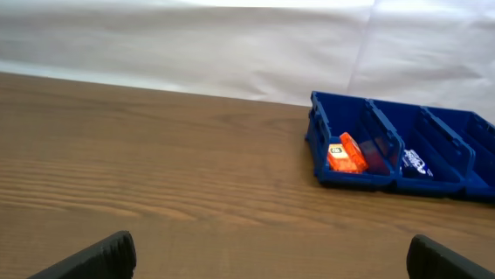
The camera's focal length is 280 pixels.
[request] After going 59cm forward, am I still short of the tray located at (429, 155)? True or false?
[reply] false
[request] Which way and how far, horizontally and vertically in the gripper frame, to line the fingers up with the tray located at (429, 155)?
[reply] right 23.7cm, then down 13.7cm
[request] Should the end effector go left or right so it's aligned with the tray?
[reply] right
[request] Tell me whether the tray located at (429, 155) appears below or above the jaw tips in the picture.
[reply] above
